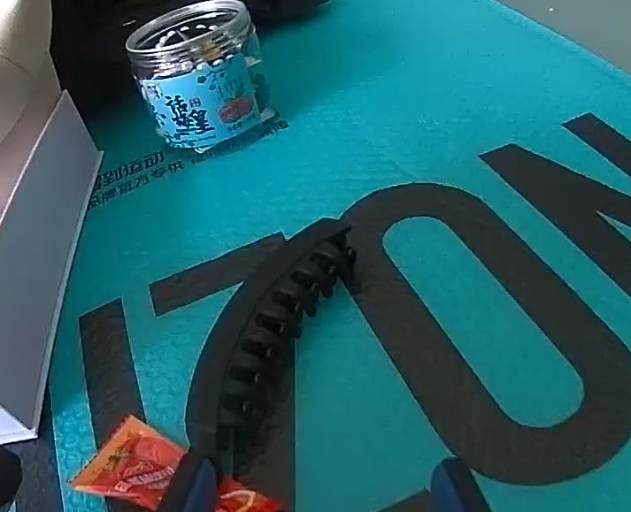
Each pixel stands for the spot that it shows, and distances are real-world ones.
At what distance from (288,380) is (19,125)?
229 mm

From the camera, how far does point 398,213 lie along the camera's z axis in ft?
0.874

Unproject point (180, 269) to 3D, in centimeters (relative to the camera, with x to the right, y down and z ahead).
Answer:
(-6.8, 0.6, 26.8)

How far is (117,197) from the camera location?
326 mm

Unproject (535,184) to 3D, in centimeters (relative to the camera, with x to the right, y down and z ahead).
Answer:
(11.3, -3.9, 26.4)

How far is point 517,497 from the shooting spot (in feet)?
0.515

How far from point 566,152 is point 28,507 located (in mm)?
321

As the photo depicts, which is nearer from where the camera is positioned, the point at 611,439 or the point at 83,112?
the point at 611,439

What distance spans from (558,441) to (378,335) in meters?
0.084

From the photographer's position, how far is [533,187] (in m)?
0.262

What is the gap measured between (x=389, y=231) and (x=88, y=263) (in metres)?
0.165

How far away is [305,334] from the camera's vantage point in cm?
22.5

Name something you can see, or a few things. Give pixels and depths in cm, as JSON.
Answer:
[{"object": "packet", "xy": [140, 470], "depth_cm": 18.5}]

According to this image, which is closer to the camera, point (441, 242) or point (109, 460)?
point (109, 460)

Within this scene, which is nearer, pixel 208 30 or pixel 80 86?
pixel 208 30

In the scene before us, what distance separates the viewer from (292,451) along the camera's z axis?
18.7 cm

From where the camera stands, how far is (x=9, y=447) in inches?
8.23

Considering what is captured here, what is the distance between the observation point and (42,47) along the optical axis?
282 millimetres
